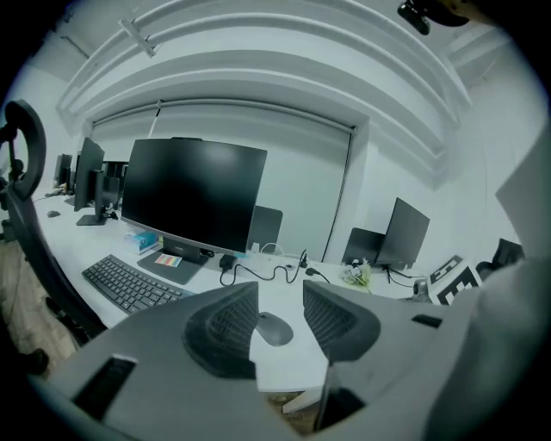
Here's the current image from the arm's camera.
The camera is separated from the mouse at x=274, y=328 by 9.5 inches.
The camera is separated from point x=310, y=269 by 20.6 inches.
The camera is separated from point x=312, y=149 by 34.2 inches.
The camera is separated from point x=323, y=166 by 35.2 inches.
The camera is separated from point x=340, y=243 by 33.2 inches.
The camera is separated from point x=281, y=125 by 32.7 inches.
